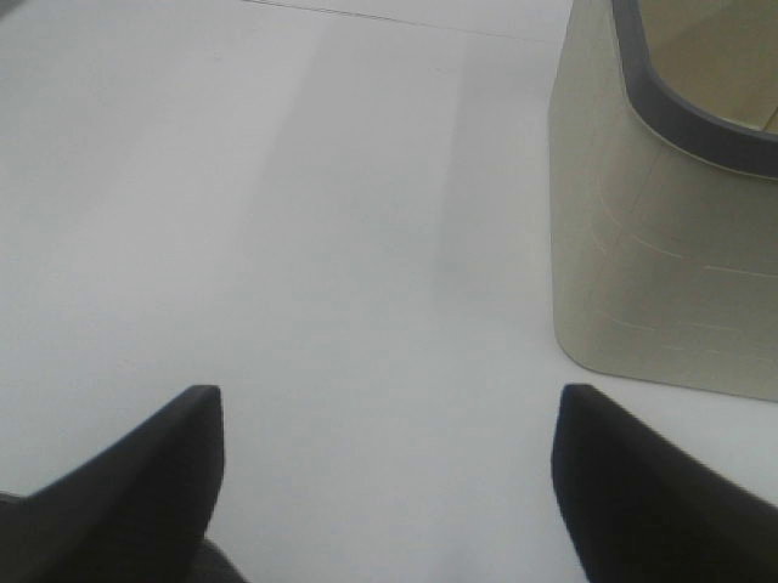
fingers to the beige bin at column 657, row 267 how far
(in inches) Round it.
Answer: approx. 9 in
